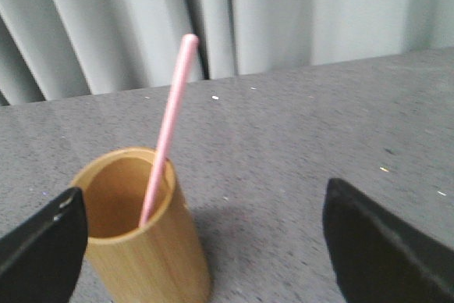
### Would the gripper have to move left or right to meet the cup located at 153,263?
Left.

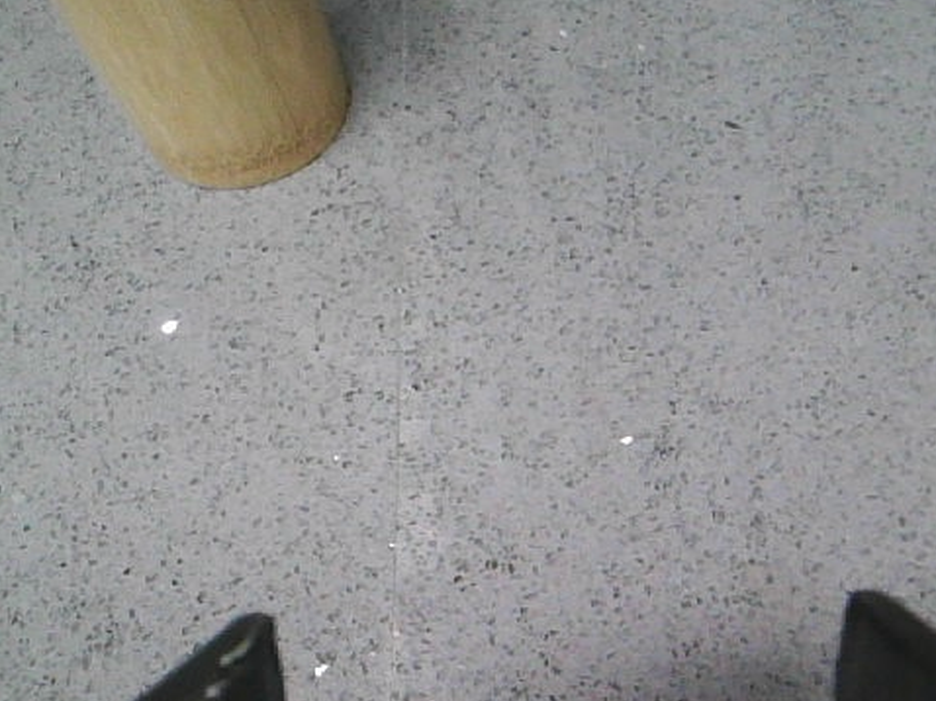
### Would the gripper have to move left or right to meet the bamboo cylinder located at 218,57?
Left.

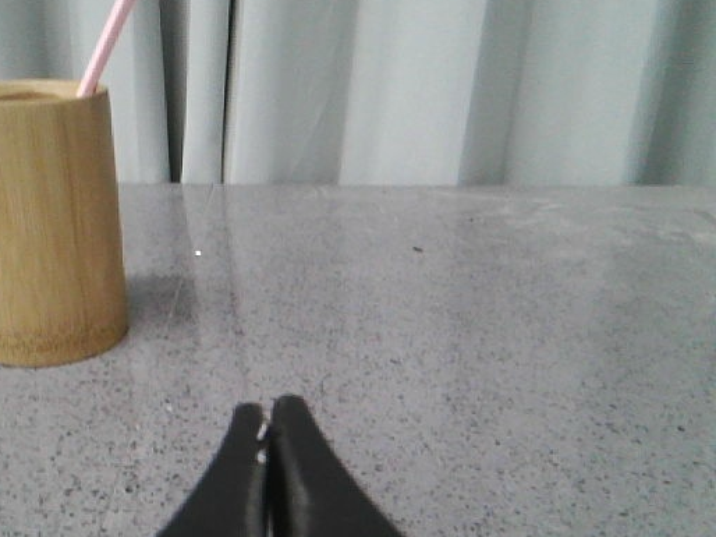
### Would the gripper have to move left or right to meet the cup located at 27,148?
Left.

